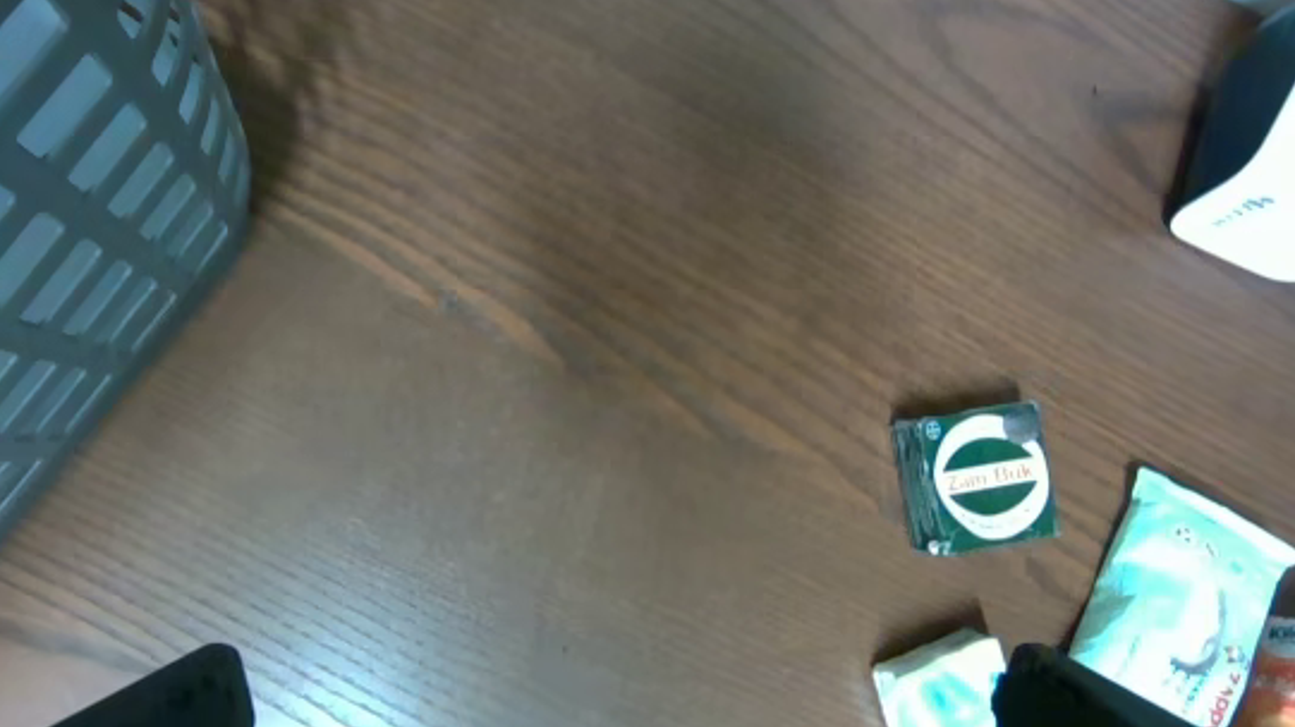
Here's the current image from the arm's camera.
Prompt: Is the grey slatted basket at pixel (49, 149) closer to the image's left edge than to its right edge?
Response: yes

Prompt: Suppose a robot drags the green packet at pixel (975, 472) a little to the left. Relative to the image, is that toward the centre or away from the centre?
Response: toward the centre

